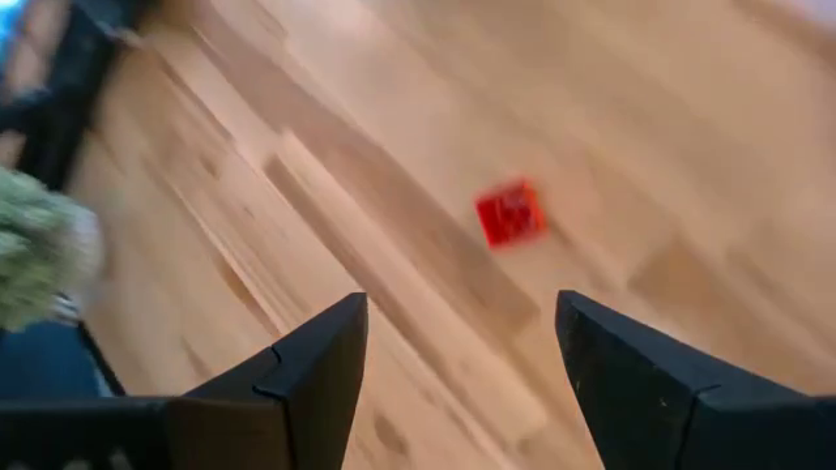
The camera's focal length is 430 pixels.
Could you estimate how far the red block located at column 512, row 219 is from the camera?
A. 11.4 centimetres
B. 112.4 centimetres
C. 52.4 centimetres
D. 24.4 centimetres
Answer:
D.
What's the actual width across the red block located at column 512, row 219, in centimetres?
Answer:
3.3 centimetres
